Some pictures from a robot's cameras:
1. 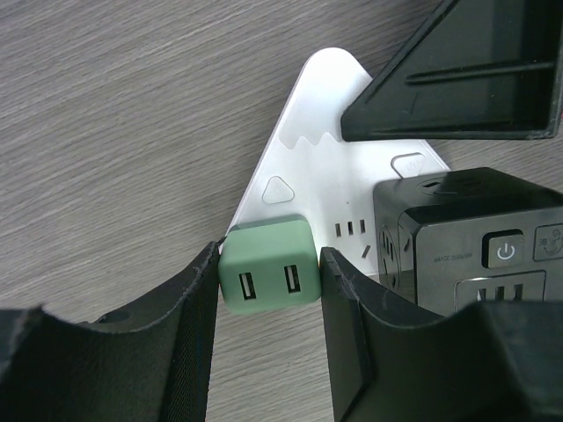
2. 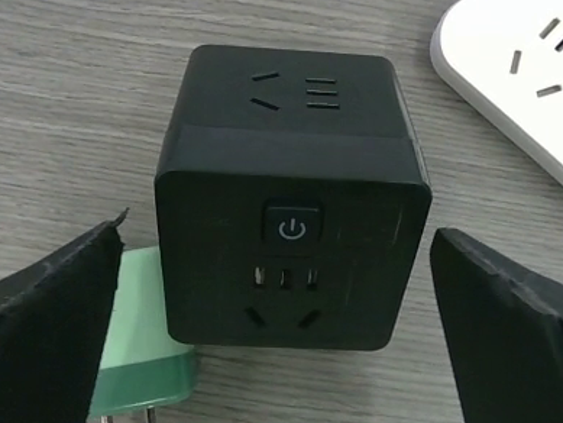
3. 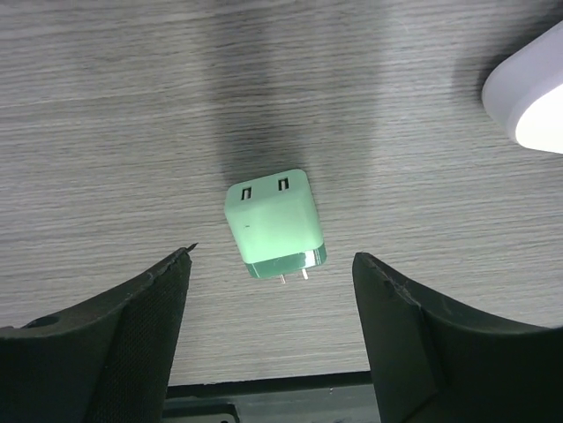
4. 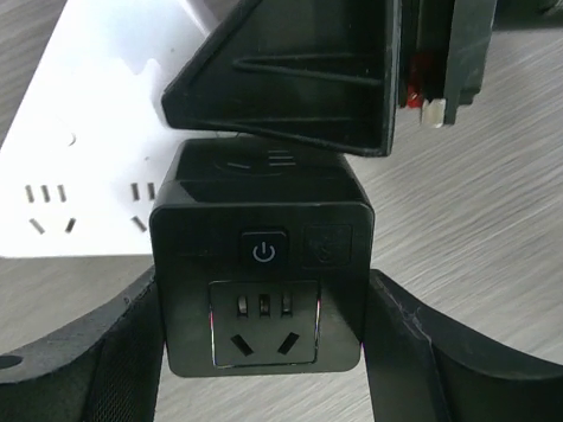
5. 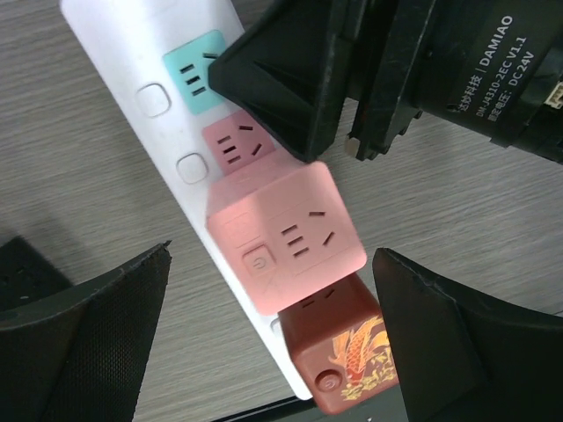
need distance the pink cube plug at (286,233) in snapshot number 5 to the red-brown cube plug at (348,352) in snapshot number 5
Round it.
Best guess: 8 cm.
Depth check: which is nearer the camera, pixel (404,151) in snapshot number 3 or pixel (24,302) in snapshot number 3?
Pixel (404,151) in snapshot number 3.
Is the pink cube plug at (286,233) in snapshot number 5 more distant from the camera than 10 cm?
Yes
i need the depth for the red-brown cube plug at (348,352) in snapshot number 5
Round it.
Its depth is about 18 cm.
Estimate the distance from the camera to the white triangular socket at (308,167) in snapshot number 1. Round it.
I'd estimate 17 cm.
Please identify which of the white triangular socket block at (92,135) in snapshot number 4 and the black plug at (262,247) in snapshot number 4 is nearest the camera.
The nearer one is the black plug.
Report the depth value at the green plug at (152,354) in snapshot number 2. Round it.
Close to 16 cm.
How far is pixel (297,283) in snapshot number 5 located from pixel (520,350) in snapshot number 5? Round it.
That's roughly 11 cm.
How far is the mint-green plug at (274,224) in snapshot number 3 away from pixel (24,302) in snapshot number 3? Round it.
Around 18 cm, point to point.
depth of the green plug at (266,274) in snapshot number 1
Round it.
Maybe 14 cm.
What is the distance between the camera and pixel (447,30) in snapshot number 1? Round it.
Maybe 13 cm.
